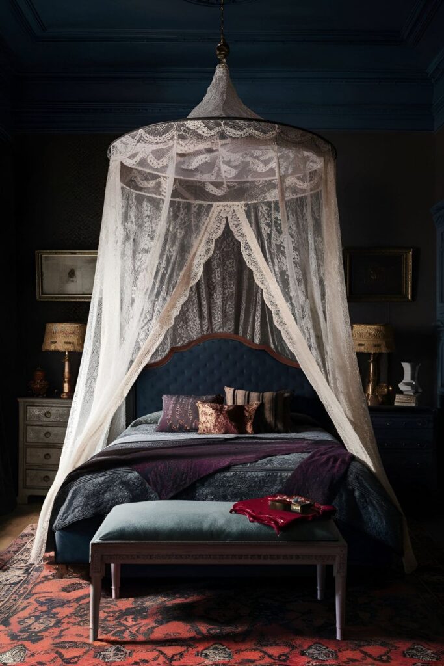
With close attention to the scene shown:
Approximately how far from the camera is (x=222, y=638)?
112 inches

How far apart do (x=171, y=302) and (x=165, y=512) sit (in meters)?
1.57

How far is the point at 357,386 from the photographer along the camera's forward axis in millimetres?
3709

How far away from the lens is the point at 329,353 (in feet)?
12.2

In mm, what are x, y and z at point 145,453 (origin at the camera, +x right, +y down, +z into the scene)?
(-434, 682, 3730)

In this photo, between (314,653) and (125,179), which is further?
(125,179)

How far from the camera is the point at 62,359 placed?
5.55m

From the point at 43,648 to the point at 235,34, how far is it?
4.19m

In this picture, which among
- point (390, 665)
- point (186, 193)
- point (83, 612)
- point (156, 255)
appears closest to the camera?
point (390, 665)

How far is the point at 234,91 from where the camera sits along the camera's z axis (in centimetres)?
392

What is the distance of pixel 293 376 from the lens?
539 centimetres

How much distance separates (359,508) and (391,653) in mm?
786

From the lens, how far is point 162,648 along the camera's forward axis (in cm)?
277

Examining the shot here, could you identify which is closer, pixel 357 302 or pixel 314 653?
pixel 314 653

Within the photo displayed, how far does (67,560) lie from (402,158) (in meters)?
4.13

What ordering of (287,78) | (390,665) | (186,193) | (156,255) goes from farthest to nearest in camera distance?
(287,78) → (186,193) → (156,255) → (390,665)

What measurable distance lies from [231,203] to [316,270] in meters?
1.00

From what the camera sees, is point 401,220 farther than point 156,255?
Yes

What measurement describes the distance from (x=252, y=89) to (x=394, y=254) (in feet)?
5.96

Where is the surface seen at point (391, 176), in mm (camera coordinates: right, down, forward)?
(1426, -1319, 5566)

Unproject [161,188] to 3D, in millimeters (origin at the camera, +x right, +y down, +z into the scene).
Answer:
(-368, -881, 4020)

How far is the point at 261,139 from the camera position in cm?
359

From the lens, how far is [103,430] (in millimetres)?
3830
